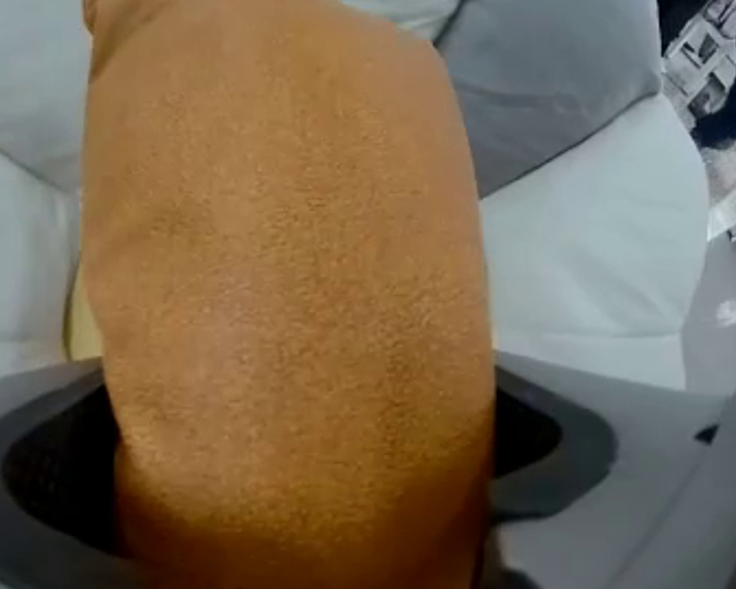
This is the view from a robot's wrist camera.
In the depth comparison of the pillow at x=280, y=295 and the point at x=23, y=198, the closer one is the pillow at x=280, y=295.
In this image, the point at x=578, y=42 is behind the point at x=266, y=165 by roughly 6.1 inches.
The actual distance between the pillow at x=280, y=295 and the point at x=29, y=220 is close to 9.6 inches.
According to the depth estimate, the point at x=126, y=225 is 2.9 inches from the camera.
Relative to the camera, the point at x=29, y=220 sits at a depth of 6.4 inches.
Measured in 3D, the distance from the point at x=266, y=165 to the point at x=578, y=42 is 13.0 inches.
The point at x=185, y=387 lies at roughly 2.8 inches from the camera.
